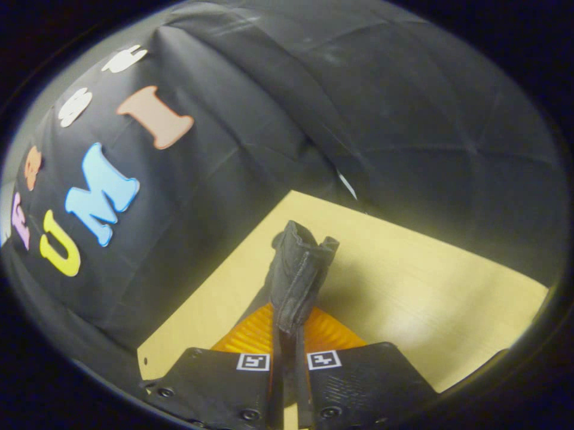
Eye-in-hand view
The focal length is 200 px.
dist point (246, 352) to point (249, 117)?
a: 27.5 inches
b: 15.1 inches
a
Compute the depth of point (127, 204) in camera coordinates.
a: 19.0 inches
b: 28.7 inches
a
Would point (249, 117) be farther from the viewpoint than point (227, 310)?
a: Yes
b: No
a
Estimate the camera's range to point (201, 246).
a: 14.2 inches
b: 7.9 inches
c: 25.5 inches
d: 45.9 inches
c
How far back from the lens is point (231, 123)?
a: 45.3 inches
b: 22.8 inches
b
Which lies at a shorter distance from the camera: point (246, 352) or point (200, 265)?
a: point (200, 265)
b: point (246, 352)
b
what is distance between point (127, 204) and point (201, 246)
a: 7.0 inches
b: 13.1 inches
b
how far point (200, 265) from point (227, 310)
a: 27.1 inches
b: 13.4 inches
b
